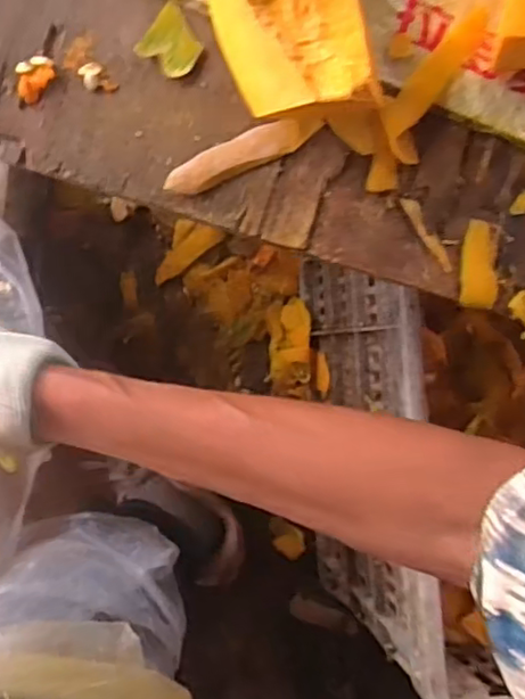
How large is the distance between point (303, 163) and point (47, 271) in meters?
0.410

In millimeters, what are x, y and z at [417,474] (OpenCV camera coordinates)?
(64, 52, 305)

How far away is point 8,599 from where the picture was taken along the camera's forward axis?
0.453 metres

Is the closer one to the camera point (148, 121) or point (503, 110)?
point (148, 121)

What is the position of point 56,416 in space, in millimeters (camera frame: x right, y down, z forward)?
(-97, 31, 335)

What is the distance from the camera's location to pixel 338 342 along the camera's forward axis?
0.701 metres

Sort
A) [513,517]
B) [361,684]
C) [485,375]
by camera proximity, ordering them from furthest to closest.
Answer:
[361,684] > [485,375] > [513,517]

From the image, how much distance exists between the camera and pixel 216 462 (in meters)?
0.330

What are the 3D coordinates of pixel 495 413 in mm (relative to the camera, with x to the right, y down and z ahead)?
(218, 60, 685)

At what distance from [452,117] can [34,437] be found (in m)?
0.318

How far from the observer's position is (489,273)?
456 mm

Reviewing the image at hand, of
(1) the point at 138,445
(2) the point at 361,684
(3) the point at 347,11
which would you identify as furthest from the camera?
(2) the point at 361,684

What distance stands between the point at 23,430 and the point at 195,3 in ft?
0.886

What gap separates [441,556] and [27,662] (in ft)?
0.777

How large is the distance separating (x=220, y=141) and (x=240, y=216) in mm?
47

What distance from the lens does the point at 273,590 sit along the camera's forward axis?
78.7 centimetres

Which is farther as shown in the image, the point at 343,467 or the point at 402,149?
the point at 402,149

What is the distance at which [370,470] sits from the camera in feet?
1.007

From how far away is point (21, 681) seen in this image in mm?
385

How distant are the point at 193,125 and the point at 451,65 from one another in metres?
0.169

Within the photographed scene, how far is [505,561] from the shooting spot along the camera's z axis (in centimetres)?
29.4

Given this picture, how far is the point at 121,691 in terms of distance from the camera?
40.7cm
